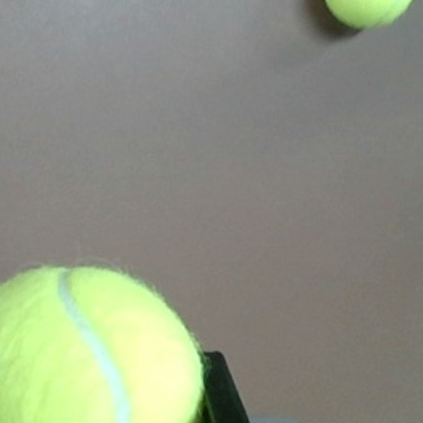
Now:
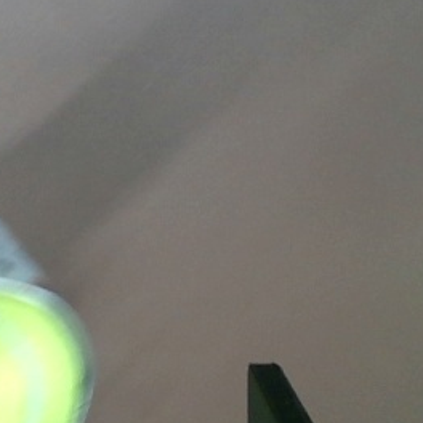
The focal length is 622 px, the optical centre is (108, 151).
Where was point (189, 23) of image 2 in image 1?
[114, 233]
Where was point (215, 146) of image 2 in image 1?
hidden
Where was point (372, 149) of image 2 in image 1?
[253, 374]
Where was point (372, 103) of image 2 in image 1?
[263, 334]
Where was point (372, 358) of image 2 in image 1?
out of view
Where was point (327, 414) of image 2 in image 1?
out of view
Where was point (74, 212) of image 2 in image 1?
out of view
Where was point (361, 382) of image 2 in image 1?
out of view
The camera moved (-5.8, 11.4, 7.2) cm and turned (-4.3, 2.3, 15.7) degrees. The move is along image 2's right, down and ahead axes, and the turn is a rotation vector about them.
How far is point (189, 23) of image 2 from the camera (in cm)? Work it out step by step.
Match in image 1: (114, 233)
Lens distortion: small
Corrected for the turn = (114, 233) rotated by (4.3, -2.3, -15.7) degrees = (105, 185)
Shift in y = 185 - 23 = 162 px
Pixels from centre = 185 - 151 = 34 px
Depth = (focal length * move down - pixels from centre * move ahead) / shift = (622 * 11.4 - 34 * 7.2) / 162 = (7090.8 - 244.8) / 162 = 6846 / 162 = 42.3 cm
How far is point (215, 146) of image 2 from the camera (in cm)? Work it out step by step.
Match in image 1: hidden, so can't triangulate
Depth: about 43.4 cm
